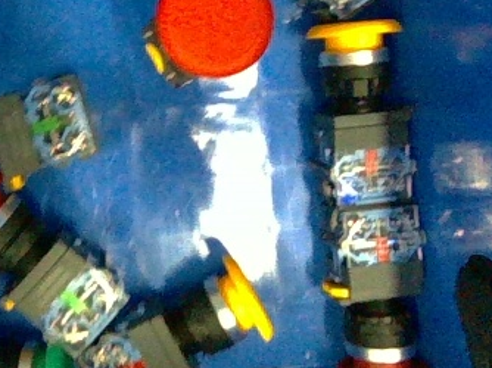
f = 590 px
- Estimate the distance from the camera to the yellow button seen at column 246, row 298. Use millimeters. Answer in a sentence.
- The yellow button seen at column 246, row 298 sits about 229 mm away.
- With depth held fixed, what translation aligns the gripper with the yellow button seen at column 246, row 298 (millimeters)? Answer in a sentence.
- Adjust 23 mm to the right and 101 mm down.
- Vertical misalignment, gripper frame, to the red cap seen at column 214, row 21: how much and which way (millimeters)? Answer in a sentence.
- I'd say 6 mm up.
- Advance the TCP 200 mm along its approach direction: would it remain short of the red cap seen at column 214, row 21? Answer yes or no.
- No
